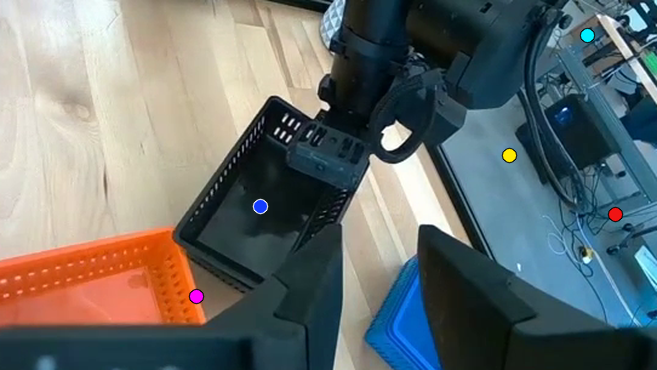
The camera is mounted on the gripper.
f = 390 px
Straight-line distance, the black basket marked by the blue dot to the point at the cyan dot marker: 369 cm.
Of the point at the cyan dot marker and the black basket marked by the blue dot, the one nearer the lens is the black basket marked by the blue dot.
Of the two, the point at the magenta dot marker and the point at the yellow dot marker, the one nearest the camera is the point at the magenta dot marker.
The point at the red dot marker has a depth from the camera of 297 cm.
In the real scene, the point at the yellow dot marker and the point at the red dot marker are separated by 110 cm, point to point.
